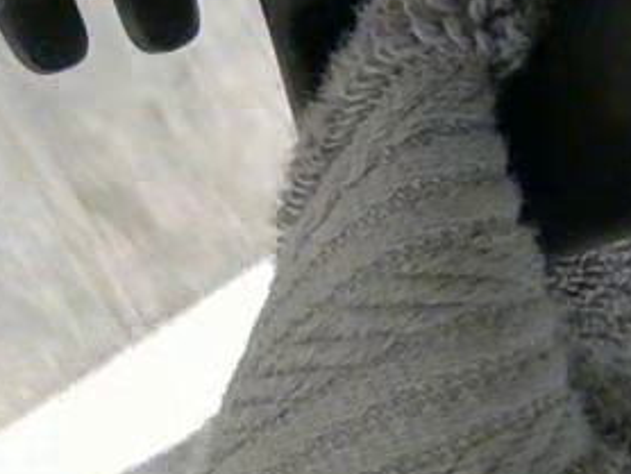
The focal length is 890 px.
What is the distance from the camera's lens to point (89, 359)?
690 mm

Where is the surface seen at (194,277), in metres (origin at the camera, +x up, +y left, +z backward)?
(-0.034, 0.096, -0.738)

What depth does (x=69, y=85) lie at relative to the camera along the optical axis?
0.696 m

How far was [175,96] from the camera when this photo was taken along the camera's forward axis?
73.9 cm

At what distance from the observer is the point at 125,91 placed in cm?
71.7

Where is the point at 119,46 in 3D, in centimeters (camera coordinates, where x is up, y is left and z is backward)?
(14.5, 14.8, -71.7)

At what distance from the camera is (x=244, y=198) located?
2.511 feet

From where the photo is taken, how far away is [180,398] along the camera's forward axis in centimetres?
53.5

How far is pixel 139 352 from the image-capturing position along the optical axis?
26.82 inches

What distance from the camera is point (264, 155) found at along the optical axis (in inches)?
30.61

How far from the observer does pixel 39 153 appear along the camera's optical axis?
0.681 metres

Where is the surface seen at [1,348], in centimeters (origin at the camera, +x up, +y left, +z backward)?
(-8.0, 22.1, -65.8)
